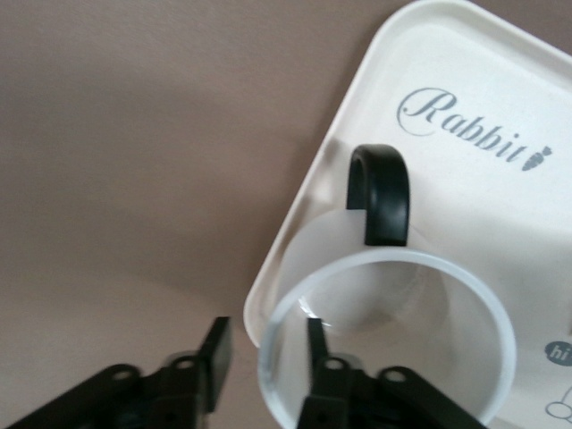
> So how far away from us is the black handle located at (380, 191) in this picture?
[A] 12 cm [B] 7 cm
[A]
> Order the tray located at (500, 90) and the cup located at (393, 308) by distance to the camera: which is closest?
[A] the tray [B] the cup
[A]
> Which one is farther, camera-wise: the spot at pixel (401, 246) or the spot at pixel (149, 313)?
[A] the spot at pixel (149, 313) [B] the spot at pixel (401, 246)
[A]
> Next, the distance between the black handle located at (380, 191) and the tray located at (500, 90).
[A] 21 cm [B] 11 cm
[B]
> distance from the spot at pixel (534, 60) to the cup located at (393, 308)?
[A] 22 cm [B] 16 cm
[B]
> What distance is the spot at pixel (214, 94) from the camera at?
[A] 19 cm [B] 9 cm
[A]
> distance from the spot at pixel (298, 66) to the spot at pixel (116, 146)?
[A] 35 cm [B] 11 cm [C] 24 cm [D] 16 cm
[B]
